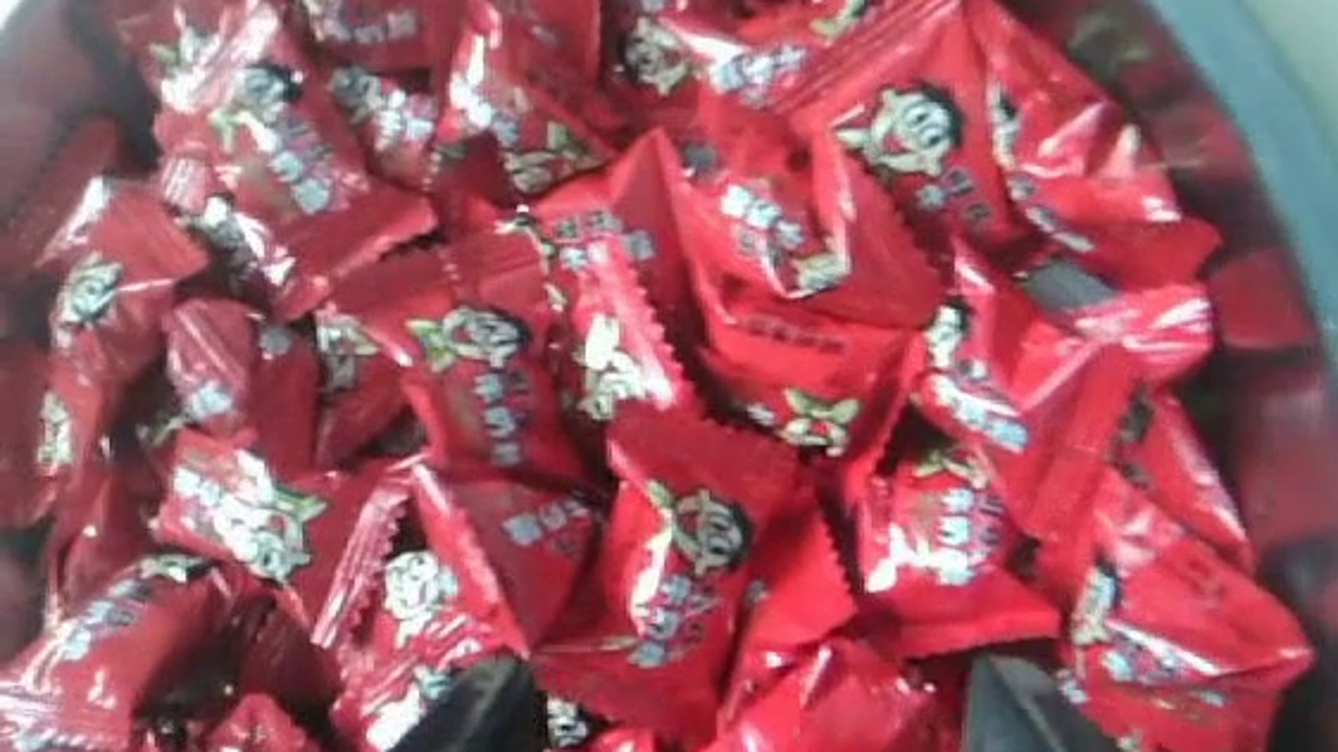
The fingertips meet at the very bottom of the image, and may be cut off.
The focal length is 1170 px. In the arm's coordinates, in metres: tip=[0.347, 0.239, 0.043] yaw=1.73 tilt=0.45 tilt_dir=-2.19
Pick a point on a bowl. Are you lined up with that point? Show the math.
Bowl: at (1303, 408)
Where the gripper would land: (839, 662)
Error right in the picture ≈ 0.054 m
Error up in the picture ≈ 0.035 m
Picture right, in the arm's axes = (cos(yaw), sin(yaw)) = (cos(1.73), sin(1.73)) = (-0.159, 0.987)
Picture up, in the arm's axes = (-sin(yaw), cos(yaw)) = (-0.987, -0.159)
Move = error right · picture right + error up · picture up = 0.054 · (-0.159, 0.987) + 0.035 · (-0.987, -0.159) = (-0.043, 0.048) m
New position = tip + move = (0.347, 0.239) + (-0.043, 0.048) = (0.304, 0.287) m
Length of the move = √((-0.043)² + 0.048²) = 0.064 m
Lined up (within 0.02 m)? 0.064 ≥ 0.02, so no
